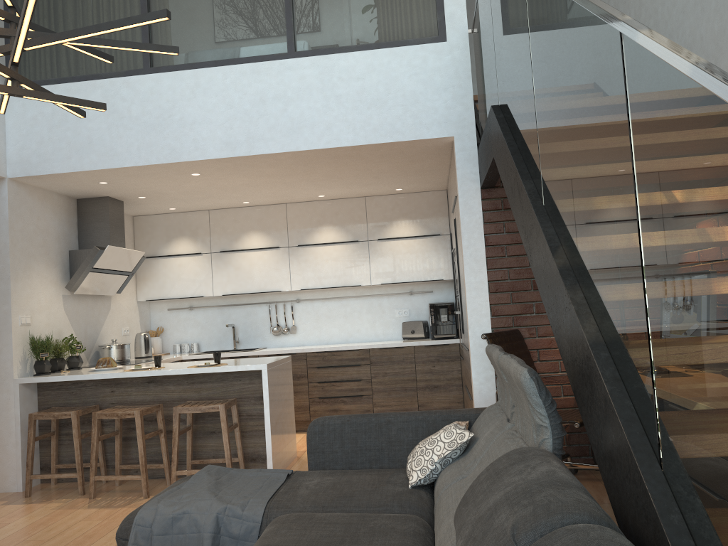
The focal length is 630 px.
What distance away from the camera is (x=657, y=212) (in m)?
1.22

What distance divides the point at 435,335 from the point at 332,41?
3032 millimetres

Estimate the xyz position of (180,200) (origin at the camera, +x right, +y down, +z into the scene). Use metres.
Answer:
(-1.83, -0.72, 6.27)

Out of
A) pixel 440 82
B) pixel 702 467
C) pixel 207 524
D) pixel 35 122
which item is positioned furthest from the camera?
pixel 35 122

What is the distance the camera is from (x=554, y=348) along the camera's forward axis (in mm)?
4391

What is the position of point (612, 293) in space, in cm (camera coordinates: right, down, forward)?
(62, 5, 156)

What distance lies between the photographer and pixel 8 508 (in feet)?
14.2

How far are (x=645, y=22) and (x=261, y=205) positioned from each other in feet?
13.3

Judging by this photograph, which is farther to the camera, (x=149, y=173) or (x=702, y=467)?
(x=149, y=173)

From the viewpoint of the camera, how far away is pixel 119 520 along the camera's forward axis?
12.7ft

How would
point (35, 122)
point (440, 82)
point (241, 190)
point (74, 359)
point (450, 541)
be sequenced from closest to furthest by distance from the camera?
1. point (450, 541)
2. point (440, 82)
3. point (35, 122)
4. point (74, 359)
5. point (241, 190)

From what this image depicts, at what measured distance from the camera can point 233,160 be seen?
15.8 ft

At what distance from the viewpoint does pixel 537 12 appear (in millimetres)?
2232

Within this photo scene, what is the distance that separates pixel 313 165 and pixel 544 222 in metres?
3.15

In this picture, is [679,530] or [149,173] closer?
[679,530]

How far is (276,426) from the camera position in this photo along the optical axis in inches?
186

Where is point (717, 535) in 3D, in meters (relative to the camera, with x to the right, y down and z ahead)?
(0.59, 0.44, 1.05)

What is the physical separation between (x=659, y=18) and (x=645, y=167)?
11.4ft

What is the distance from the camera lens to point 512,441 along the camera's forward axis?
7.42 ft

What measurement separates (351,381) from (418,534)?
411cm

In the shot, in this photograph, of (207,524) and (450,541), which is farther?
(207,524)

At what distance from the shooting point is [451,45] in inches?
180

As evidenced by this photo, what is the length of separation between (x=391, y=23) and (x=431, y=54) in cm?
40
